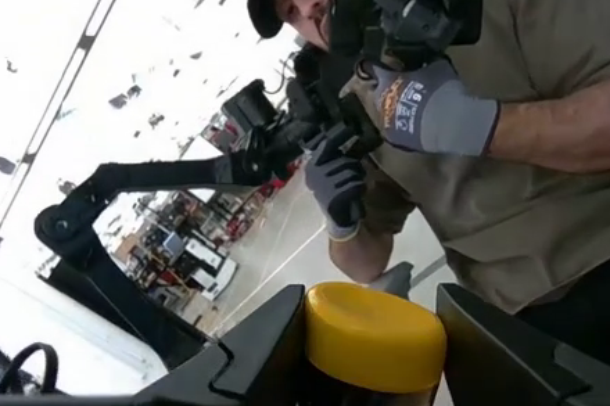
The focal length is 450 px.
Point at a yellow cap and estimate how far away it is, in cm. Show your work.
Position in the image: (376, 337)
Edges: (306, 321), (444, 360)
Size in the image = √((444 − 306)² + (360 − 321)²) = 143 px
Real size ≈ 2.9 cm
Distance from the camera = focal length × real size / size in the image = 450 × 2.9 / 143 = 9.1 cm
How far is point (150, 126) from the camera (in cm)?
456.2
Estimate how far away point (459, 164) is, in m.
0.608
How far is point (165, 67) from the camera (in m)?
4.375
